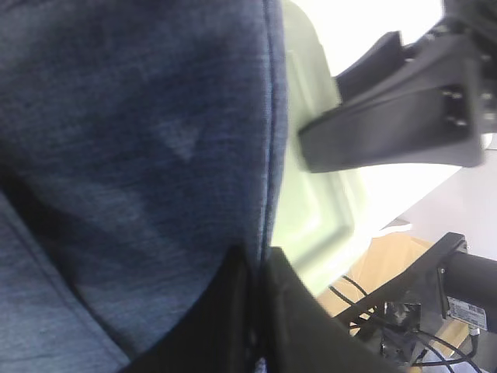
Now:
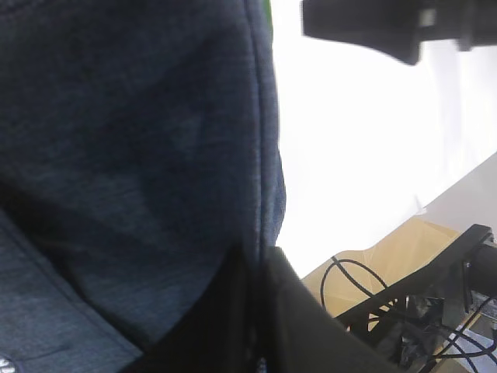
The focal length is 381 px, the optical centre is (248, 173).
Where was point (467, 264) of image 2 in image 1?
[441, 270]
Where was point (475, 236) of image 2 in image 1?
[449, 243]
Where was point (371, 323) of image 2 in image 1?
[353, 330]
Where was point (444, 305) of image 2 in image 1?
[421, 311]
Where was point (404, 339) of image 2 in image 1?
[384, 346]
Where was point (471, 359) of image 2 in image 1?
[452, 366]
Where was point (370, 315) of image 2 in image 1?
[351, 323]
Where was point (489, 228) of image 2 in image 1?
[462, 236]
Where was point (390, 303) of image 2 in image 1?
[371, 310]
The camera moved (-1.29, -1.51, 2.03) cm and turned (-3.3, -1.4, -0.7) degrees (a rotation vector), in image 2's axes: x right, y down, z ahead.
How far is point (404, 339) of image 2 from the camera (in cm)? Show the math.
In image 1: (384, 346)
Lens distortion: small
Corrected for the turn = (384, 346) rotated by (3.3, 1.4, 0.7) degrees = (389, 323)
Parallax in y = 323 - 339 = -16 px
Pixels from centre = 323 - 173 = 150 px
Depth = (focal length * move down - pixels from centre * move ahead) / parallax = (381 * (-1.51) - 150 * 2.03) / (-16) = (-575.31 - 304.5) / (-16) = -879.81 / (-16) = 55.0 cm
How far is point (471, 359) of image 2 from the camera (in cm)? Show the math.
In image 1: (452, 366)
Lens distortion: small
Corrected for the turn = (452, 366) rotated by (3.3, 1.4, 0.7) degrees = (456, 344)
Parallax in x = 456 - 471 = -15 px
Pixels from centre = 456 - 248 = 208 px
Depth = (focal length * move right - pixels from centre * move ahead) / parallax = (381 * (-1.29) - 208 * 2.03) / (-15) = (-491.49 - 422.24) / (-15) = -913.73 / (-15) = 60.9 cm
